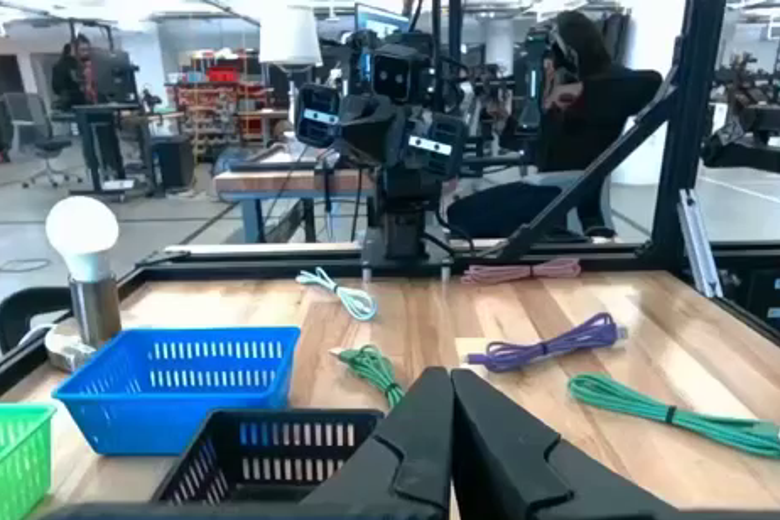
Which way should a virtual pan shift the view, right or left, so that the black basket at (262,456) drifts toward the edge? right
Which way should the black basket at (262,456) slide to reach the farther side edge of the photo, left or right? right
